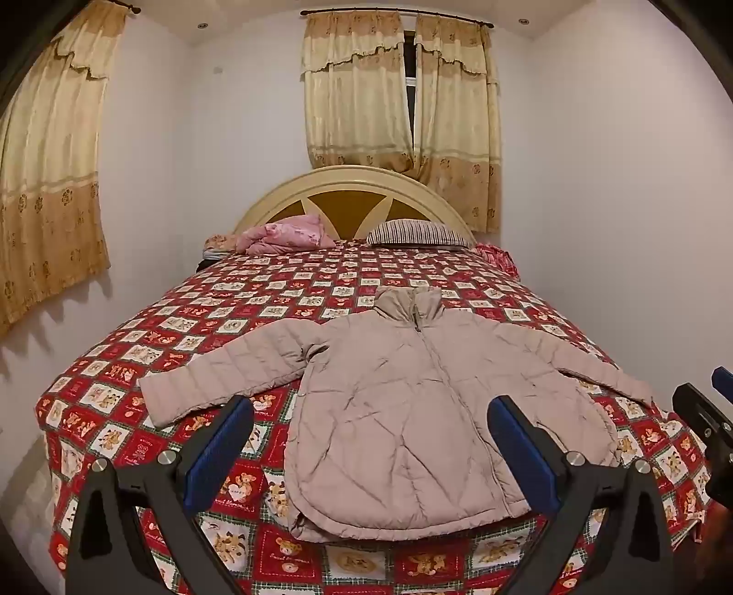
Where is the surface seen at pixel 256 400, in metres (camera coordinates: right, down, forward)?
(-0.193, 0.147, 0.441)

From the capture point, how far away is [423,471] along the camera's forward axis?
28.0 centimetres

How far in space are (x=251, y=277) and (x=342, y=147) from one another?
3.991ft

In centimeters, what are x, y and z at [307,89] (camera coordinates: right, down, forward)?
(-43.6, -159.5, 148.6)

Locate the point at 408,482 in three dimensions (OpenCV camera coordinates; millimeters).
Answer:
(44, 185, 270)

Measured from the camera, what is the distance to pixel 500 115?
5.098 ft

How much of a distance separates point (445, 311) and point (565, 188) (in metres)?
1.579

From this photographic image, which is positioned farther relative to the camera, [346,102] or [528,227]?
[528,227]

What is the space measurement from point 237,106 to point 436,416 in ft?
7.758

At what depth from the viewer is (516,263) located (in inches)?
78.66

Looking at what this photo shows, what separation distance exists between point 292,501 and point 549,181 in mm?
2284

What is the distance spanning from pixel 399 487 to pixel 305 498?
0.101 meters

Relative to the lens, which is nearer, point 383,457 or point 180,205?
point 383,457

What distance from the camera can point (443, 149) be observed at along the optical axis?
5.540 ft

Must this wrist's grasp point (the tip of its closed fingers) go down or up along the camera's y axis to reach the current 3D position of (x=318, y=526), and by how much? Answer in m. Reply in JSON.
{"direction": "down", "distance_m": 0.181}

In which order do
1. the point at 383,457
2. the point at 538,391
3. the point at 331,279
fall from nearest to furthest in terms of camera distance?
1. the point at 383,457
2. the point at 538,391
3. the point at 331,279

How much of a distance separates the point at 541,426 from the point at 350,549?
0.299 m

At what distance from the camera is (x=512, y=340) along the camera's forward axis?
1.926 feet

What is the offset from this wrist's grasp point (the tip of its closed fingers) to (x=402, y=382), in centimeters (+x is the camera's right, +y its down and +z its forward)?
(5.3, 7.3, 30.4)

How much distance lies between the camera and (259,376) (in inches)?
18.83

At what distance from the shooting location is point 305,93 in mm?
1507

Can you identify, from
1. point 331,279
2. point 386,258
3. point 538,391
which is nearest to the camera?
point 538,391

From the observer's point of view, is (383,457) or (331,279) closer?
(383,457)

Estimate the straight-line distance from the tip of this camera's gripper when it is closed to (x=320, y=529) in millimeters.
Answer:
219

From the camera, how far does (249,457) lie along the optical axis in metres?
0.323

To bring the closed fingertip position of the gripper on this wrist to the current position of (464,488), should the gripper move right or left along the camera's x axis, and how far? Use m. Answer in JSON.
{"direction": "right", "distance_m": 0.107}

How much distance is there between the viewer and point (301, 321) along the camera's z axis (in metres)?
0.609
